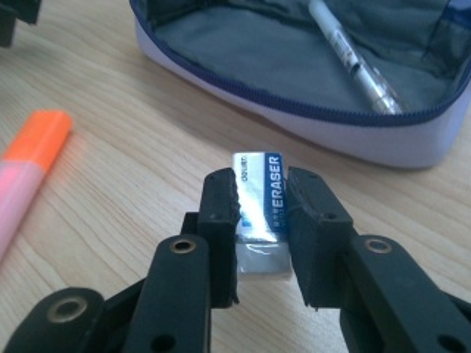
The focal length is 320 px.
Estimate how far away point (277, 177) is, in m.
0.097
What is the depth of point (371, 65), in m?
0.206
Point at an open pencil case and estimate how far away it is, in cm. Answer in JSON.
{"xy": [334, 88], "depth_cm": 19.4}
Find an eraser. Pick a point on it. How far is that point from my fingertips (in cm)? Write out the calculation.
Where the fingertips would meet: at (258, 194), depth ≈ 11.2 cm
Eraser: at (261, 211), depth ≈ 9.2 cm
Ahead = object depth - fingertip depth = 9.2 - 11.2 = -2.0 cm
Right of the fingertips ≈ -0.1 cm
Down from the fingertips ≈ 0.3 cm
Total distance = sqrt(ahead^2 + right^2 + down^2) = sqrt((-2.0)^2 + (-0.1)^2 + 0.3^2) = 2.0 cm
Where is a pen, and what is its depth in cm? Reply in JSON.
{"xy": [352, 62], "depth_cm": 19.0}
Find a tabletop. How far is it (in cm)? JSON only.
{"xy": [128, 163], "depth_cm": 18.1}
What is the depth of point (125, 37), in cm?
27.0
